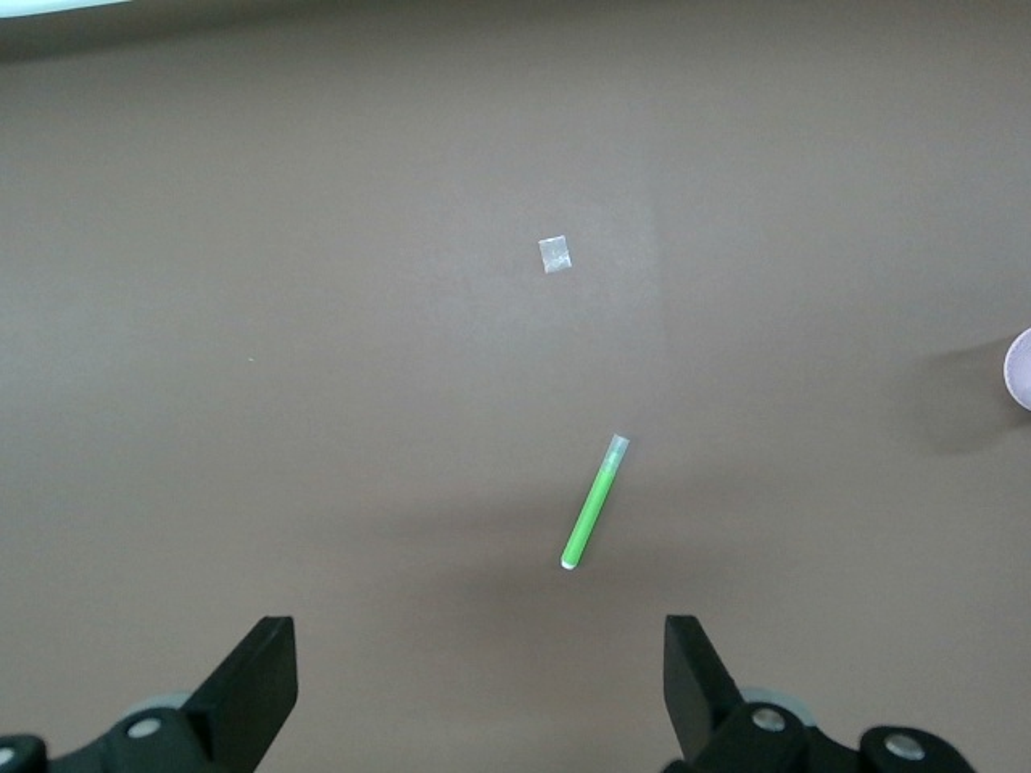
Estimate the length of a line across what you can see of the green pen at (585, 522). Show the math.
Real span: about 13.2 cm
Opposite edges: (565, 569), (622, 437)
Apparent span = sqrt((622 - 565)^2 + (569 - 437)^2) = 144 px
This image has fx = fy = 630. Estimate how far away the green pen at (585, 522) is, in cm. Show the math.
Distance = focal length * real span / apparent span = 630 * 13.2 / 144 = 57.8 cm
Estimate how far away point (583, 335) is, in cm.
57.2
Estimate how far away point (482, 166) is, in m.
0.568
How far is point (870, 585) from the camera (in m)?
0.570
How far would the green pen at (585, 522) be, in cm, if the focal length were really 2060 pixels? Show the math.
Distance = focal length * real span / apparent span = 2060 * 13.2 / 144 = 188.8 cm
